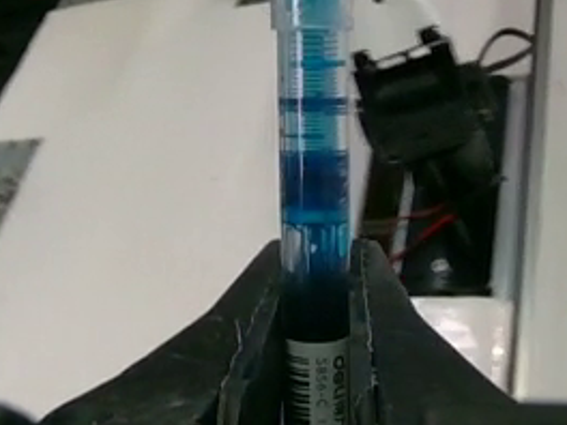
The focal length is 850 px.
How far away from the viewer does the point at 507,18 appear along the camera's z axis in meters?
0.71

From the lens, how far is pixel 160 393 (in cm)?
8.2

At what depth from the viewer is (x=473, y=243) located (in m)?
0.59

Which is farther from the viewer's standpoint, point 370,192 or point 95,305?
point 95,305

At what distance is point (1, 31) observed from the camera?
2.71 m

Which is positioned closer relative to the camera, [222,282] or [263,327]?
[263,327]

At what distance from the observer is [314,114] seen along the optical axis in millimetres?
120

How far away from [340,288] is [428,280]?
48.4cm

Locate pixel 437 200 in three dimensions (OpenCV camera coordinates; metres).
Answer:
(0.114, -0.009, 0.620)

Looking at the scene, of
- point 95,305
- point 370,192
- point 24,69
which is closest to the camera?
point 370,192

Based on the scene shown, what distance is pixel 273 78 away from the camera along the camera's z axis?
2.618 feet

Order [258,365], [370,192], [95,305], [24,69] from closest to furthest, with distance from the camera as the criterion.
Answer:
1. [258,365]
2. [370,192]
3. [95,305]
4. [24,69]

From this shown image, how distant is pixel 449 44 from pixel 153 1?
1.736 ft

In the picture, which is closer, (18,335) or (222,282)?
(222,282)

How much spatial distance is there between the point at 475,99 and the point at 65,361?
0.40 meters

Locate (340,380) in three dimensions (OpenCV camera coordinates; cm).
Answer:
(0.8, 2.4, 12.4)

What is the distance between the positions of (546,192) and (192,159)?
32.9 cm

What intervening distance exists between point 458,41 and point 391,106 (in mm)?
217

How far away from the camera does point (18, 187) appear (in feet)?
2.84

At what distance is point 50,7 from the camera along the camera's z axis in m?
2.68

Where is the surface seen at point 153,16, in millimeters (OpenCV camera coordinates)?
(-144, -220, 943)

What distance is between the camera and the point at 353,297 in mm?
113

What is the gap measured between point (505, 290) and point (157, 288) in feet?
0.95
